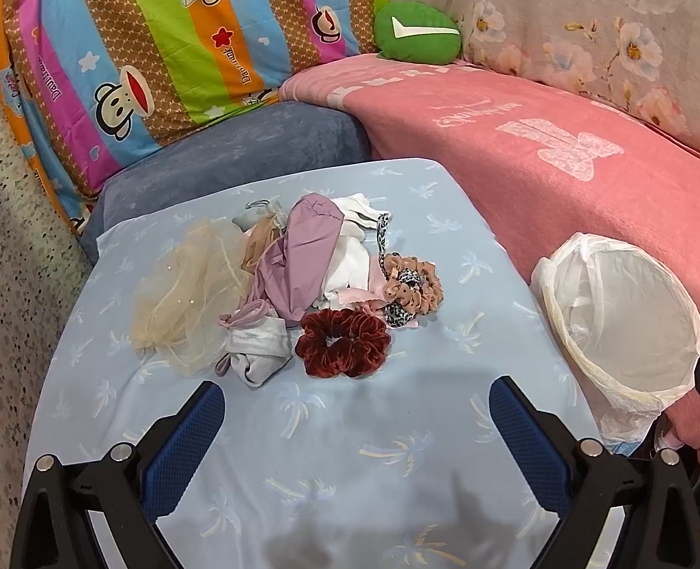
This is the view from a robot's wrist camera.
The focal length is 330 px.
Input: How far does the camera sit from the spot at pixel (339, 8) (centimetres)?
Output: ~86.5 centimetres
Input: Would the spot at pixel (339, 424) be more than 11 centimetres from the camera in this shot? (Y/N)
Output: Y
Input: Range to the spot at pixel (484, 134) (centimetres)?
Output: ~50.6 centimetres
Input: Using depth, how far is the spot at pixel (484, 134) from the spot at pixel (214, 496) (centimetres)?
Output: ~64.3 centimetres
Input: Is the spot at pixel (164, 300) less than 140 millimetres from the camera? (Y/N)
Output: N
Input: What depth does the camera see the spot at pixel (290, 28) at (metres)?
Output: ~0.827 metres
